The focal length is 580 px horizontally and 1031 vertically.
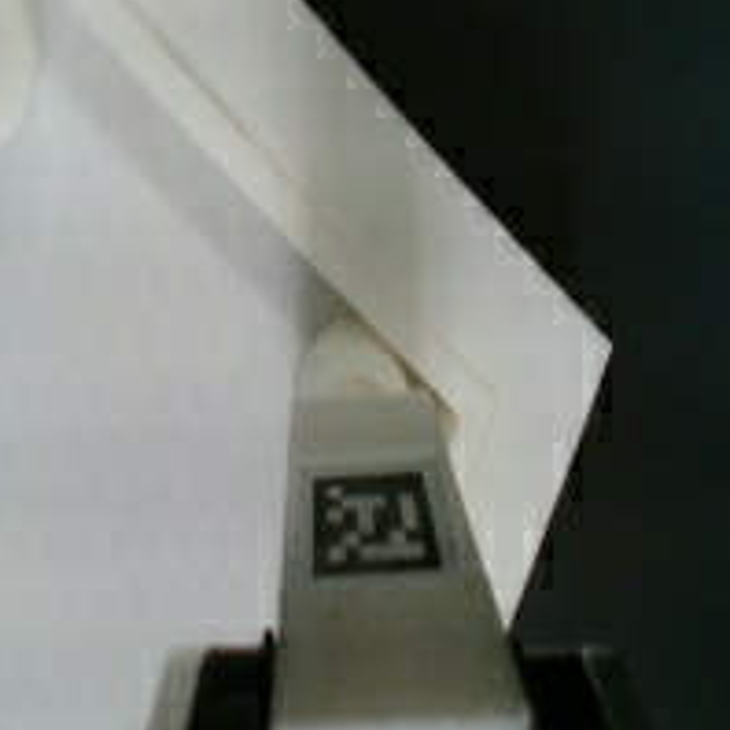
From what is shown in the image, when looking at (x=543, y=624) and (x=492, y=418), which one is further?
(x=543, y=624)

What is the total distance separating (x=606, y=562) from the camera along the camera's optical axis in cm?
17.7

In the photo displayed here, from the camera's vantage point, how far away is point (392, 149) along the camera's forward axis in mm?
132

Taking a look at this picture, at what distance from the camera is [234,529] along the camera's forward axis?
0.169 metres

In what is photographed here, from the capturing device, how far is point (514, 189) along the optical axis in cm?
16.3

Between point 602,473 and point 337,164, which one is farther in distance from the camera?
point 602,473

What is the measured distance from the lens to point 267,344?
0.163 metres

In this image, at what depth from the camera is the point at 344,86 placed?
0.130 m

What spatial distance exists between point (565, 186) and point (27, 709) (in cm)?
18.0

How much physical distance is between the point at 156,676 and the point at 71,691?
0.026 m

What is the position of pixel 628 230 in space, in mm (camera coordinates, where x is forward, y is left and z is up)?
(166, -74, 21)

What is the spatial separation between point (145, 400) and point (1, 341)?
0.040 m

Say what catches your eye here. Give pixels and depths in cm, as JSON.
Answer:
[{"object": "leg", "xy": [352, 355], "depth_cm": 14.6}, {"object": "tray", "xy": [119, 414], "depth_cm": 16.4}]

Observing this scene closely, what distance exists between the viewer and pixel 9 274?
157mm

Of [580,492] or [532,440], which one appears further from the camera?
[580,492]

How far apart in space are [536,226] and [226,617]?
110 millimetres

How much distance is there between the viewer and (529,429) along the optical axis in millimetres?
142

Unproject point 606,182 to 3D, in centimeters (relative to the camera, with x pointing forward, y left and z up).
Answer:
(16.4, -6.7, 2.8)
